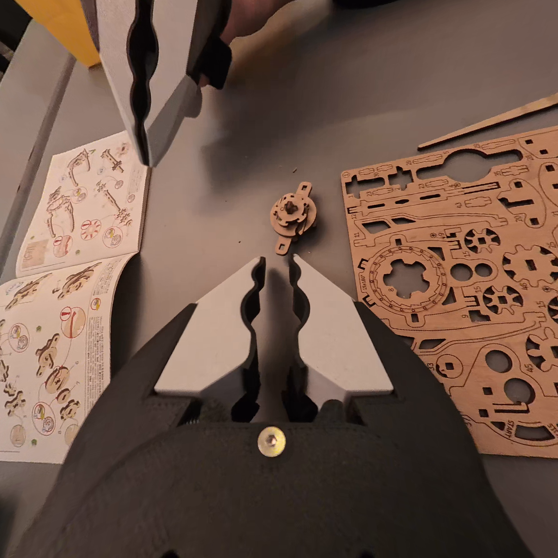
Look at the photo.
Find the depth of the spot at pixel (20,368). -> Roughly 17.4 cm.
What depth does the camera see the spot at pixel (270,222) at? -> Estimated at 17.1 cm.
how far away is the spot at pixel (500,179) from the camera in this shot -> Estimated at 13.5 cm.
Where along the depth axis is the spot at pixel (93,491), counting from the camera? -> Maybe 4.4 cm.
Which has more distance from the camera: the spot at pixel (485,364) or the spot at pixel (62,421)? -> The spot at pixel (62,421).
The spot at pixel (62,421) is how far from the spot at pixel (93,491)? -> roughly 17.2 cm
